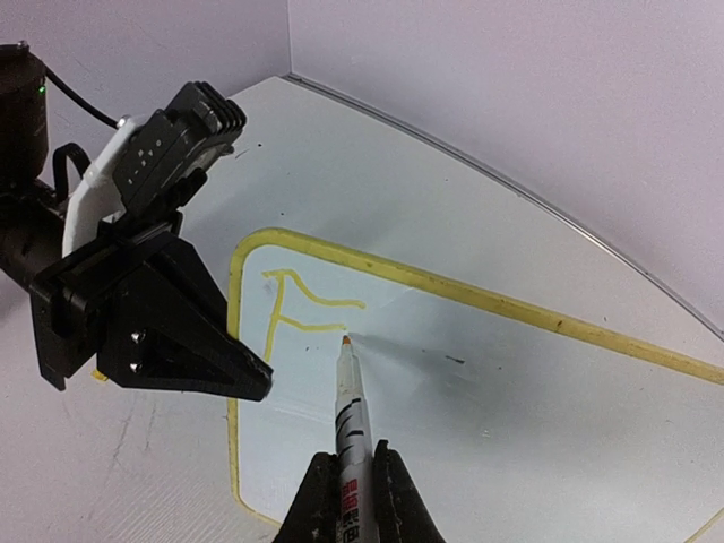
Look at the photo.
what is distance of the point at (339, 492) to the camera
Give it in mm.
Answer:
It's 77 mm away.
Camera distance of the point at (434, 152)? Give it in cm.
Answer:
I'd say 52.0 cm.
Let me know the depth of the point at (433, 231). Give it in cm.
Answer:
43.2 cm or so.
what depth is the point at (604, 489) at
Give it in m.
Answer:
About 0.145 m from the camera.
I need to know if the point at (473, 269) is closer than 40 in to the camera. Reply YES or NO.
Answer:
YES.
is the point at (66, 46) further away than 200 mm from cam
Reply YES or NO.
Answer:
YES.
